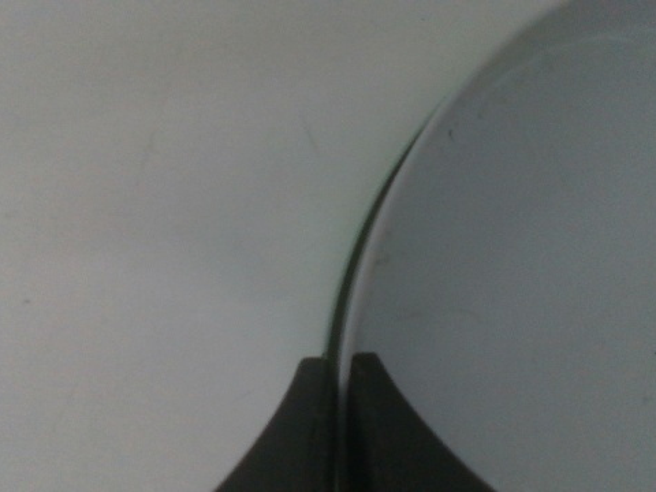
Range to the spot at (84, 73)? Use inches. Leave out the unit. 5.2
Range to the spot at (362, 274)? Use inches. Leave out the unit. 5.9
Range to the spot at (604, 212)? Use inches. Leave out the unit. 6.7
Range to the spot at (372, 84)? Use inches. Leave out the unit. 6.1
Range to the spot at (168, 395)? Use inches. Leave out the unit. 5.5
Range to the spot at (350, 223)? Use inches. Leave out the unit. 6.0
